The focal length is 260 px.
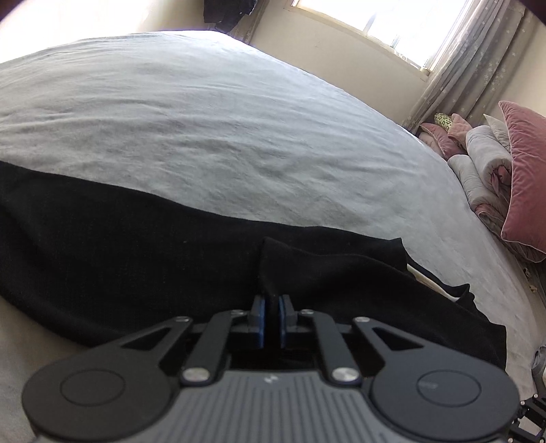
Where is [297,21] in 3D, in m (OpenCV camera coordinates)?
(0.235, -1.952, 1.645)

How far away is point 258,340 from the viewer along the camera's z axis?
0.321 feet

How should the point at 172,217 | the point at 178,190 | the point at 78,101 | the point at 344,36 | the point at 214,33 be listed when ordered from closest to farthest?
the point at 172,217, the point at 178,190, the point at 78,101, the point at 214,33, the point at 344,36

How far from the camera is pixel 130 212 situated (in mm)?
167

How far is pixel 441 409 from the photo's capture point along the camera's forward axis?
4.0 centimetres

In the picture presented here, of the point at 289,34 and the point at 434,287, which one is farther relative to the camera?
the point at 289,34

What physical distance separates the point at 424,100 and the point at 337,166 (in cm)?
201.9

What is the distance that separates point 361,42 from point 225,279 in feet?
7.951

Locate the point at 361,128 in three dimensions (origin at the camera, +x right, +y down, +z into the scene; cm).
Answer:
(25.5, -31.5, 64.1)

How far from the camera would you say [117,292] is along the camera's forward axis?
130 millimetres

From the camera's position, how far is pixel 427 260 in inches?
12.23

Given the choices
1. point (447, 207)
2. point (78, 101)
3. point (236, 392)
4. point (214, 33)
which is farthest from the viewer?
point (214, 33)

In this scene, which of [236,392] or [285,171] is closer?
[236,392]

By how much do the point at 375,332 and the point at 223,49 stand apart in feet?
3.561

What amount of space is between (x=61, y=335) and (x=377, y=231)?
32.5 centimetres

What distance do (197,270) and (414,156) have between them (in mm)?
833

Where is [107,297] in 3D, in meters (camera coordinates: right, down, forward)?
(-0.095, 0.033, 0.125)

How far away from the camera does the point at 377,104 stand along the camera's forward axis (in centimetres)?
191.1

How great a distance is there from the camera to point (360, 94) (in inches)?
75.29

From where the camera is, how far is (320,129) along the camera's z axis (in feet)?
1.554

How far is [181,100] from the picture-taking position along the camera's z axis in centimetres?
33.3

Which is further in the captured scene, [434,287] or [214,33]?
[214,33]

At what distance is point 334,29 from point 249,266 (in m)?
2.423
